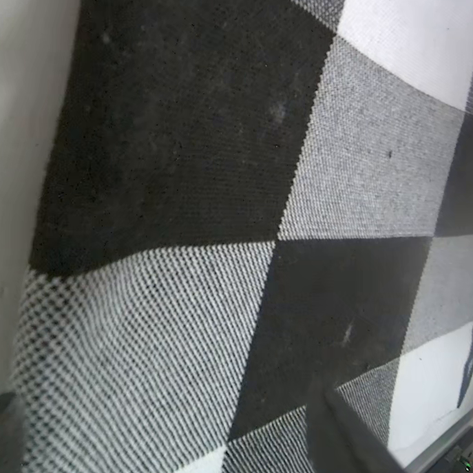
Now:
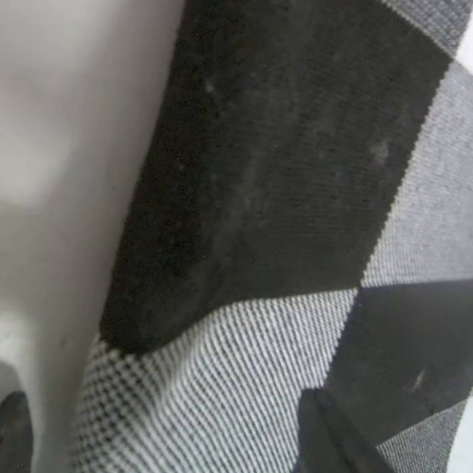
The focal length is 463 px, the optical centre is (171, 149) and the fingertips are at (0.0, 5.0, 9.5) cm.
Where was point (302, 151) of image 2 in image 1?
[203, 106]
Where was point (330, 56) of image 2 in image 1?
[219, 24]
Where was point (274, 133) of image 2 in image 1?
[172, 84]
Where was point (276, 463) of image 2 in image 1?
[216, 410]
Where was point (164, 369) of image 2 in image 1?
[90, 295]
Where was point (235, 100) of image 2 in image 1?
[130, 50]
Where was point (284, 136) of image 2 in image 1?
[183, 90]
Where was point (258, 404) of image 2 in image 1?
[191, 349]
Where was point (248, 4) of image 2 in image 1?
out of view
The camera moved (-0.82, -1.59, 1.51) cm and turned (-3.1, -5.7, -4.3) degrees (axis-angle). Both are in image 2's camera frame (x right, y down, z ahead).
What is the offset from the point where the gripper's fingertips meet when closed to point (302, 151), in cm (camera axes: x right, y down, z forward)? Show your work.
In image 1: (203, 106)
Lens distortion: small
With the camera's turn undone = (203, 106) rotated by (3.1, 5.7, 4.3) degrees = (254, 84)
Disparity in y = 84 - 151 = -67 px
Pixels from centre = 84 - 149 = -65 px
Depth = (focal length * move down - pixels from centre * move ahead) / disparity = (463 * (-1.59) - (-65) * 1.51) / (-67) = (-736.17 - (-98.15)) / (-67) = -638.02 / (-67) = 9.5 cm
Right of the camera = (x - centre x) * depth / focal length = (302 - 171) * 9.5 / 463 = 2.7 cm
Down from the camera = (y - centre y) * depth / focal length = (151 - 149) * 9.5 / 463 = 0.0 cm
From the fingertips = (right, down, depth) - fingertips = (2.7, 0.0, 9.5) - (0.0, 5.0, 9.5) = (2.7, -5.0, 0.0) cm
Would closing now pinch that exact spot? no
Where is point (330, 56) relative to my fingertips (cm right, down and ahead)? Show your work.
In image 1: (219, 24)
Lens distortion: small
With the camera's turn undone = (219, 24) rotated by (3.1, 5.7, 4.3) degrees = (278, 0)
Disparity in y = 0 - 56 = -56 px
Pixels from centre = 0 - 149 = -149 px
Depth = (focal length * move down - pixels from centre * move ahead) / disparity = (463 * (-1.59) - (-149) * 1.51) / (-56) = (-736.17 - (-224.99)) / (-56) = -511.18 / (-56) = 9.1 cm
Right of the camera = (x - centre x) * depth / focal length = (330 - 171) * 9.1 / 463 = 3.1 cm
Down from the camera = (y - centre y) * depth / focal length = (56 - 149) * 9.1 / 463 = -1.8 cm
From the fingertips = (right, down, depth) - fingertips = (3.1, -1.8, 9.1) - (0.0, 5.0, 9.5) = (3.1, -6.8, -0.4) cm
Would closing now pinch that exact spot? no
